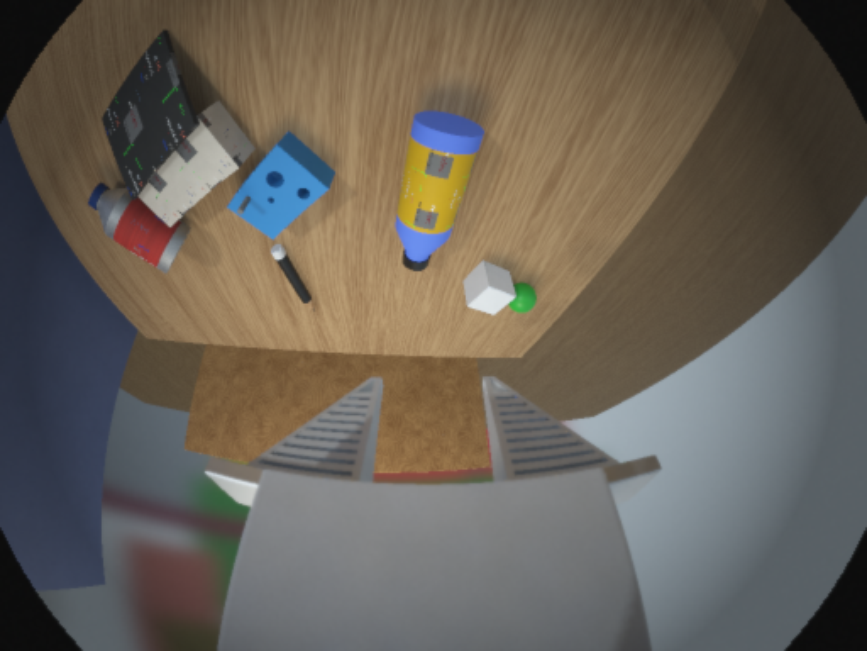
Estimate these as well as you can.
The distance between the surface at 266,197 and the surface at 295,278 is 14 cm.
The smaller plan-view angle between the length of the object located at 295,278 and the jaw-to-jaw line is 87°.
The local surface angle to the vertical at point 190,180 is 90°.
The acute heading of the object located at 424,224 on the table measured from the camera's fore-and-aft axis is 14°.
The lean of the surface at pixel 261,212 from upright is 90°.
